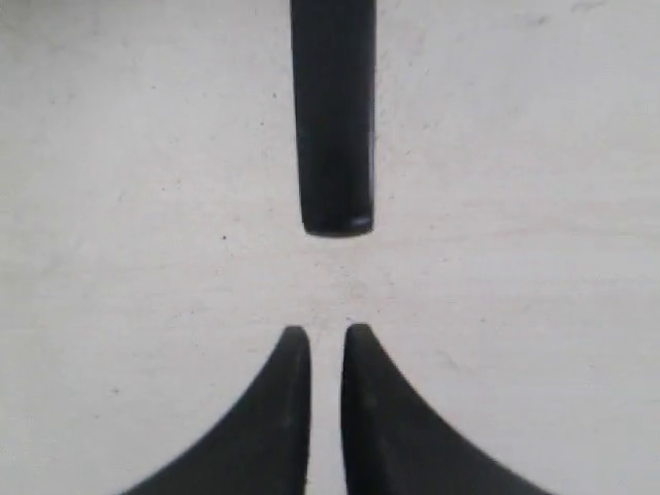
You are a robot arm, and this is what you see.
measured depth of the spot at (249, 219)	0.185 metres
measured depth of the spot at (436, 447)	0.070 metres
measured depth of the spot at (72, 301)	0.197 metres
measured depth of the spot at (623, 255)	0.167 metres
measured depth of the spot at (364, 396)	0.103 metres
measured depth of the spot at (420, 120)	0.173 metres
